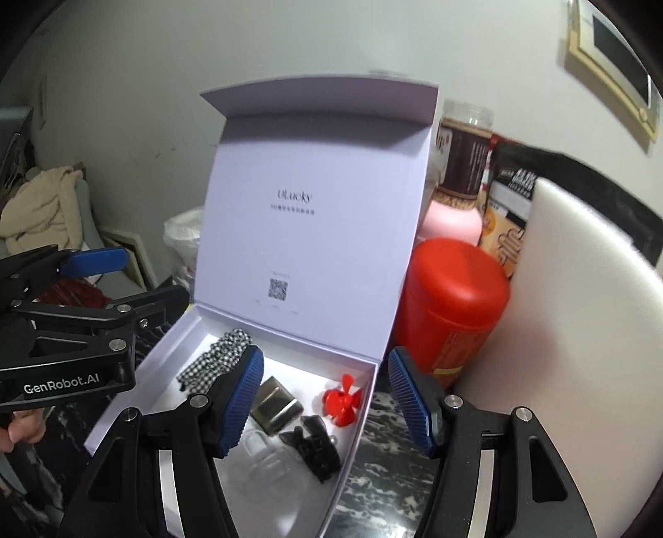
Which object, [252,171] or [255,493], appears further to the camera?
[252,171]

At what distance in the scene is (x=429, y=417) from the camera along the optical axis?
0.07 metres

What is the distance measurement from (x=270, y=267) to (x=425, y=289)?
5.65 inches

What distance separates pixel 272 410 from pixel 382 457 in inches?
4.70

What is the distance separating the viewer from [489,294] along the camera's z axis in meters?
0.17

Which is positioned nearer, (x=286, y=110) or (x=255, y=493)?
(x=255, y=493)

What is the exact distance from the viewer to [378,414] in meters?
0.24

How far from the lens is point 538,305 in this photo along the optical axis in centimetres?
12.9

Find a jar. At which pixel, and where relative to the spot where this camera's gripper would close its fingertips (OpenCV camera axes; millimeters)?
[464,153], offset (138, -167, 77)

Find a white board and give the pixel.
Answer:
(580, 311)

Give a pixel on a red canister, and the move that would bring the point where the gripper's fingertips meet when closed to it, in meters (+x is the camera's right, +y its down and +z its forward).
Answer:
[452, 306], offset (0.092, -0.019, 0.044)

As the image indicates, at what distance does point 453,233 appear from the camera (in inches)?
9.61

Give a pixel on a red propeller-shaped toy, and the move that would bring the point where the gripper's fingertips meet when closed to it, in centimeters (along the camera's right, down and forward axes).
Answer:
[342, 404], offset (1.4, 8.1, 9.9)

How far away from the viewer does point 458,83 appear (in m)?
0.23

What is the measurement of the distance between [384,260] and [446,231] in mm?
91

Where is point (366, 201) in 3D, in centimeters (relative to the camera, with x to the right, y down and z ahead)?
(3.4, -7.0, 21.0)

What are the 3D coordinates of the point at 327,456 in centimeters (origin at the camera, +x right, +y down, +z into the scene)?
(0.0, 15.3, 18.7)

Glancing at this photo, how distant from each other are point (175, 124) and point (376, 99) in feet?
1.61

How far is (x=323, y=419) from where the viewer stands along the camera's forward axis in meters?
0.24

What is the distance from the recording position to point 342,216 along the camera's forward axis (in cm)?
21.7

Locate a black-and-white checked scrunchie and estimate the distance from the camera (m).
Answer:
[216, 360], 0.234 m

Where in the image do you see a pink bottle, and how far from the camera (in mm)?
(452, 219), 244 mm
